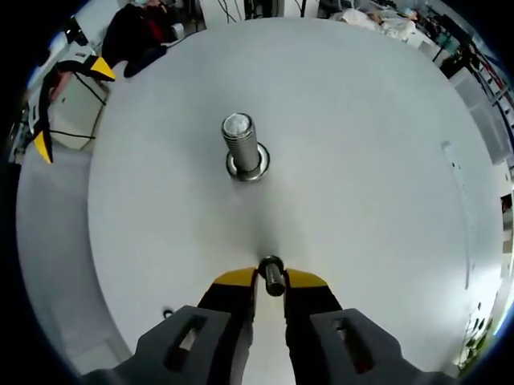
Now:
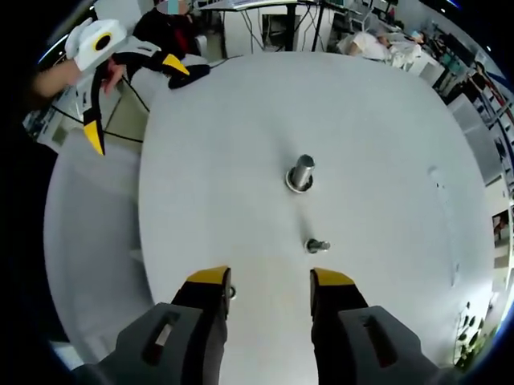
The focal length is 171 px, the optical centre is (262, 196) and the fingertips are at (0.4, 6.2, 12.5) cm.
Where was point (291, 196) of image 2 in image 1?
[241, 185]
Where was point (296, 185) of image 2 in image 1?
[244, 171]
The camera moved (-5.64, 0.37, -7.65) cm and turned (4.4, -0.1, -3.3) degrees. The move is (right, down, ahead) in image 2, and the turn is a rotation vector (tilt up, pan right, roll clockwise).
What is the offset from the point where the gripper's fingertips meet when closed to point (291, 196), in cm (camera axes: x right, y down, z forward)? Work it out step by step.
In image 1: (241, 185)
Lens distortion: small
Corrected for the turn = (241, 185) rotated by (-4.4, 0.1, 3.3) degrees = (242, 197)
Disparity in x = 242 - 291 = -49 px
Pixels from centre = 242 - 262 = -20 px
Depth = (focal length * move right - pixels from centre * move ahead) / disparity = (171 * (-5.64) - (-20) * (-7.65)) / (-49) = (-964.44 - 153) / (-49) = -1117.44 / (-49) = 22.8 cm
Right of the camera = (x - centre x) * depth / focal length = (291 - 262) * 22.8 / 171 = 3.9 cm
Down from the camera = (y - centre y) * depth / focal length = (196 - 196) * 22.8 / 171 = 0.0 cm
Offset = (right, down, depth) - fingertips = (3.9, 0.0, 22.8) - (0.4, 6.2, 12.5) = (3.5, -6.2, 10.3) cm
Is that point where the fingertips would close? no
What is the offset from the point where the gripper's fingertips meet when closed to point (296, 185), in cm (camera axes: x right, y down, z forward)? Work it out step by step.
In image 1: (244, 171)
Lens distortion: small
Corrected for the turn = (244, 171) rotated by (-4.4, 0.1, 3.3) degrees = (246, 183)
Disparity in x = 246 - 296 = -50 px
Pixels from centre = 246 - 262 = -16 px
Depth = (focal length * move right - pixels from centre * move ahead) / disparity = (171 * (-5.64) - (-16) * (-7.65)) / (-50) = (-964.44 - 122.4) / (-50) = -1086.84 / (-50) = 21.7 cm
Right of the camera = (x - centre x) * depth / focal length = (296 - 262) * 21.7 / 171 = 4.3 cm
Down from the camera = (y - centre y) * depth / focal length = (185 - 196) * 21.7 / 171 = -1.4 cm
Offset = (right, down, depth) - fingertips = (4.3, -1.4, 21.7) - (0.4, 6.2, 12.5) = (3.9, -7.6, 9.2) cm
Is that point where the fingertips would close? no
